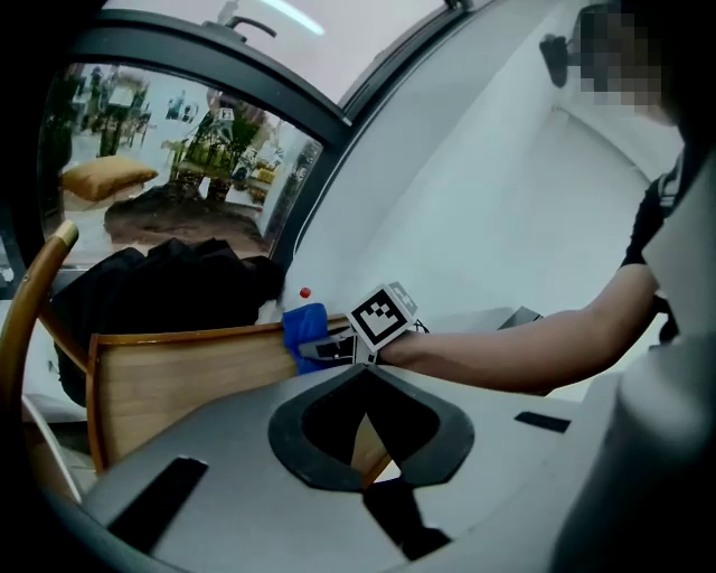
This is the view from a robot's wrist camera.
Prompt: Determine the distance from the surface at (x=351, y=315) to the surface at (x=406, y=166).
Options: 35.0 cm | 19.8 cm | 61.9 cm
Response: 35.0 cm

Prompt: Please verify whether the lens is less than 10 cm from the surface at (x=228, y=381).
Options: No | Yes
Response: No

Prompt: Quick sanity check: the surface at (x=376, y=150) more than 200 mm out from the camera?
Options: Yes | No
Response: Yes

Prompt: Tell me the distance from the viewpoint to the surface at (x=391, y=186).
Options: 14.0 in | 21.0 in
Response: 14.0 in

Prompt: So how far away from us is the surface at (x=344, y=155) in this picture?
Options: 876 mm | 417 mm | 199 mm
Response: 417 mm

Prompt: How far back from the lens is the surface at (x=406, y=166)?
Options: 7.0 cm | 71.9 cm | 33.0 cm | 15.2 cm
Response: 33.0 cm

